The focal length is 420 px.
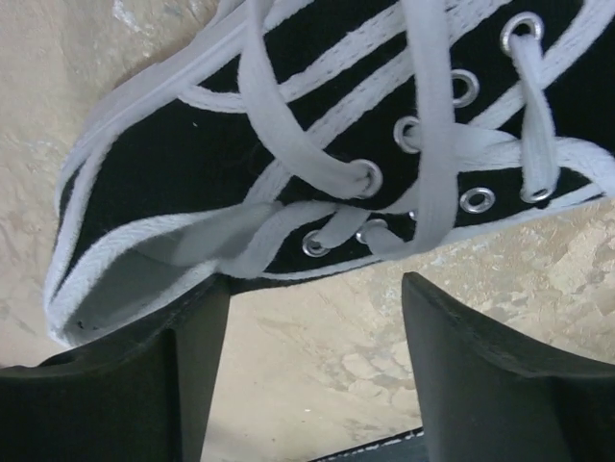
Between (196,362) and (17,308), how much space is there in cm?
32.3

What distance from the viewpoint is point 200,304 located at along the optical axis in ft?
0.372

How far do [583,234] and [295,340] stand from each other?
19.6 centimetres

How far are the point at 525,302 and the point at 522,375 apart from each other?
185 mm

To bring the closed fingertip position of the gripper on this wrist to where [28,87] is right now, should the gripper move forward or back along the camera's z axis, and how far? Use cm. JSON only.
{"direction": "forward", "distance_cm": 2.7}

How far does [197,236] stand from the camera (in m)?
0.121

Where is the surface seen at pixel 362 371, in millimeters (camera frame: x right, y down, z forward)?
(43, 109, 322)

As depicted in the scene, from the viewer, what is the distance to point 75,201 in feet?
0.391

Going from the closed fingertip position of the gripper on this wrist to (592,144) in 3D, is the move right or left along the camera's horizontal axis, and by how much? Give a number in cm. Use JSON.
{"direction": "right", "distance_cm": 6.7}

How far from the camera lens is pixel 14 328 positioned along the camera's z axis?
0.387 metres

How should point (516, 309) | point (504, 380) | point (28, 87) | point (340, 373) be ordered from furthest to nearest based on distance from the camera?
point (340, 373)
point (516, 309)
point (28, 87)
point (504, 380)

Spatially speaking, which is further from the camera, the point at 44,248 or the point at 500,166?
the point at 44,248

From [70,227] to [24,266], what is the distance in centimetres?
21.6

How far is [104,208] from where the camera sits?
11.7 centimetres

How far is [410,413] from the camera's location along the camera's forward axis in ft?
1.223

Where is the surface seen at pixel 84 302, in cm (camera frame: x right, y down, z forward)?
(-6.9, 2.2, 12.9)

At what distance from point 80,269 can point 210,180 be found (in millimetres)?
50

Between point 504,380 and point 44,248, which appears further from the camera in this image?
point 44,248

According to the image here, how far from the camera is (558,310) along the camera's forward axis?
0.223m

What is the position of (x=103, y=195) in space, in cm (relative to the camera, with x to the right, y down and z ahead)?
(-5.7, -1.0, 11.8)

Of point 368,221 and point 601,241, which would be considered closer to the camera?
point 368,221

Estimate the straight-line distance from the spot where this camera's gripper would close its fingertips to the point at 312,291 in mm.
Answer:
104

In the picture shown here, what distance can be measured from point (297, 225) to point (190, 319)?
36mm

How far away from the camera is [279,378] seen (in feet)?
1.190

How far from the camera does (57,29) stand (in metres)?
0.155

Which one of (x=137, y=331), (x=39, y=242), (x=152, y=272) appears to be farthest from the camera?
(x=39, y=242)

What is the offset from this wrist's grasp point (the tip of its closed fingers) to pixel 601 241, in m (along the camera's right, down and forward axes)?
(0.129, -0.013, 0.032)
